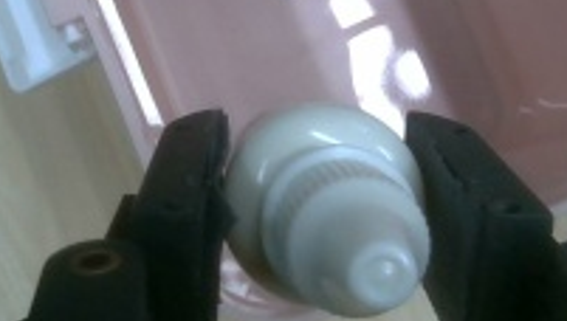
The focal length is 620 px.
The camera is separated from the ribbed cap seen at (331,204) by 7.6 centimeters.
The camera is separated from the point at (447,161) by 8.7 centimeters.
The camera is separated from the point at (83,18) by 15.4 centimeters.
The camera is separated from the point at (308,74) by 28.6 centimeters.
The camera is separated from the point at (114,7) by 27.8 centimeters.
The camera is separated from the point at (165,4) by 28.0 centimeters.
